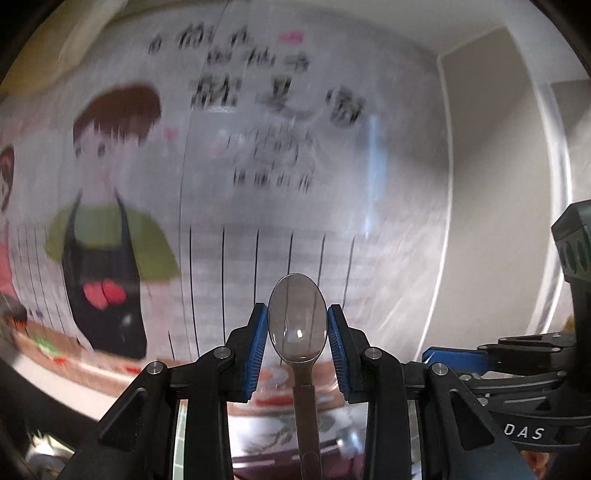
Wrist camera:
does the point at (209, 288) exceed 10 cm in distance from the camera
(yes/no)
Yes
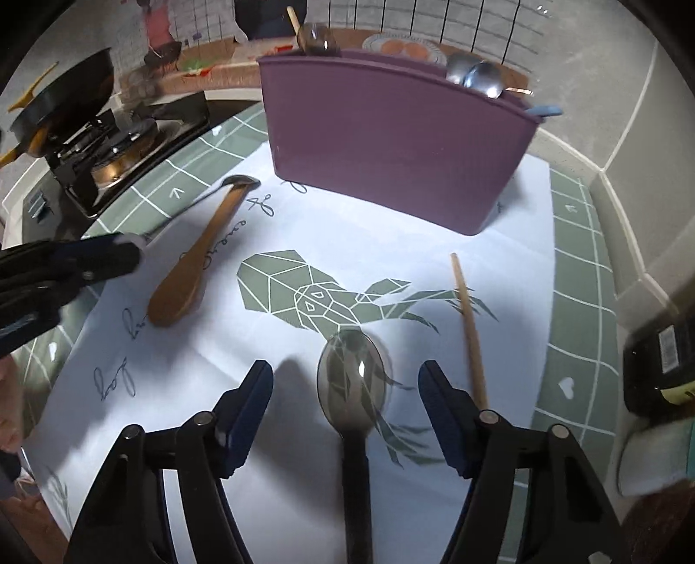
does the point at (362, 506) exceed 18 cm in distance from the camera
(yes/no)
No
